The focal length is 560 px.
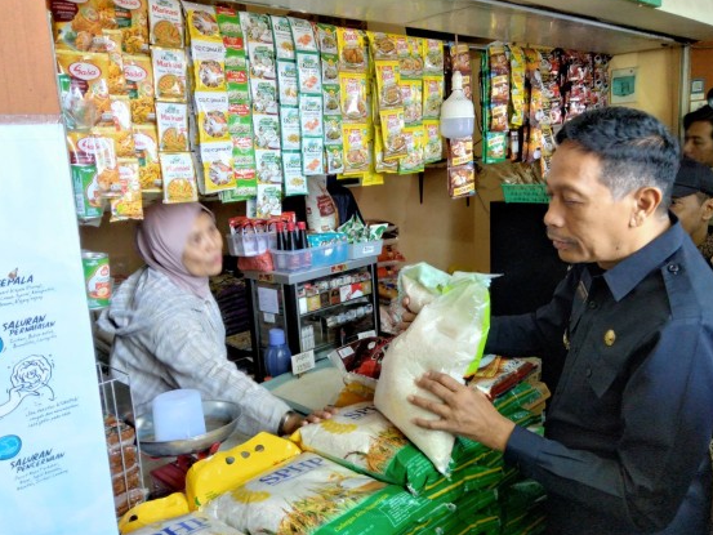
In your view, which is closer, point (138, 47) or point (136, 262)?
point (138, 47)

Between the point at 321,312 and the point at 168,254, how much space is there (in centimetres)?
70

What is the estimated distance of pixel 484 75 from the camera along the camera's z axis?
273cm

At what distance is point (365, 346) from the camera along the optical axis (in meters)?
1.89

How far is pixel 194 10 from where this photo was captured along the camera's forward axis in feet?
5.44

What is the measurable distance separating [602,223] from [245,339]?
1.87 meters

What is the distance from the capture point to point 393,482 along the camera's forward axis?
1330mm

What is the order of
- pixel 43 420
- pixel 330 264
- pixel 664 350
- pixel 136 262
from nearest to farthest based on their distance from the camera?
pixel 43 420 → pixel 664 350 → pixel 330 264 → pixel 136 262

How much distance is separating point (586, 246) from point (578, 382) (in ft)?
1.09

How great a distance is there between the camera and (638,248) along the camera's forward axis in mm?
1263

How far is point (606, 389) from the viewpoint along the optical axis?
4.10 feet

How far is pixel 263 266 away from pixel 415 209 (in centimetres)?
212

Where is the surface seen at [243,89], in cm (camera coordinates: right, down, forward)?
(-36, -56, 178)

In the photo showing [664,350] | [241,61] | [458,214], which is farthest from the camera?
[458,214]

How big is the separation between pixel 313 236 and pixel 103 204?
3.38 feet

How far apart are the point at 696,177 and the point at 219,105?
1.99m

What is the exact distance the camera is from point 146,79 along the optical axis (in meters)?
1.56

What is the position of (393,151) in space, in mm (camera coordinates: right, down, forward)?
(151, -466, 2259)

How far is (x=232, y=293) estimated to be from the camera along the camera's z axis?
8.94 ft

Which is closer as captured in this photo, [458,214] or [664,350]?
[664,350]

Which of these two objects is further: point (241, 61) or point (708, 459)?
point (241, 61)

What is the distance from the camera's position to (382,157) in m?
2.25

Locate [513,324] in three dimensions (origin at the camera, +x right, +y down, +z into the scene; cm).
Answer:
(52, 19, 182)
